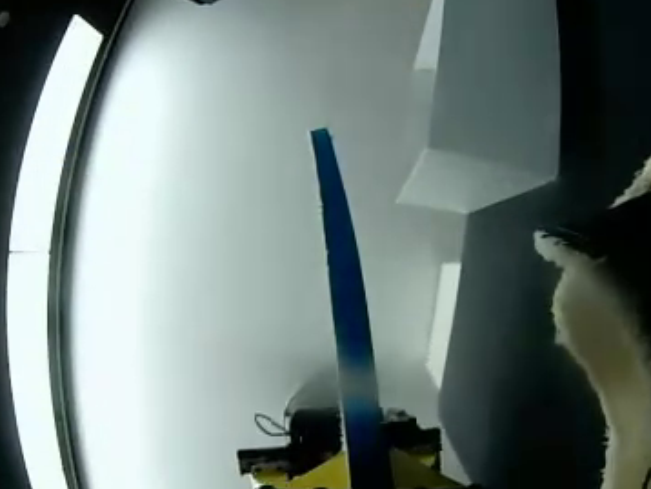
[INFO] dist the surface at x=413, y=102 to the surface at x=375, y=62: 0.99 m
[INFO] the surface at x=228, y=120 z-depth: 1.59 m
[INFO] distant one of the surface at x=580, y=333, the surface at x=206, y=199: the surface at x=206, y=199
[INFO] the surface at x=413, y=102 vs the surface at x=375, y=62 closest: the surface at x=413, y=102
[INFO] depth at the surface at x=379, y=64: 1.57 m
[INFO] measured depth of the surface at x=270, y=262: 1.54 m
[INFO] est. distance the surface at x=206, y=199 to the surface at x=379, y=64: 0.94 m
